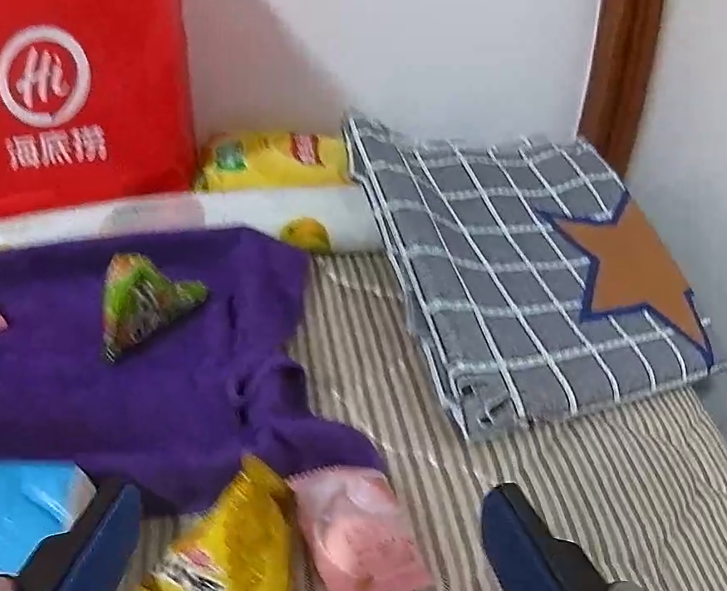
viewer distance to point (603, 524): 24.0 centimeters.
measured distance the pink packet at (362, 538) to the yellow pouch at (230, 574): 6.0 centimeters.
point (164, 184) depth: 39.8 centimeters.
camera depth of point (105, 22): 30.4 centimeters.
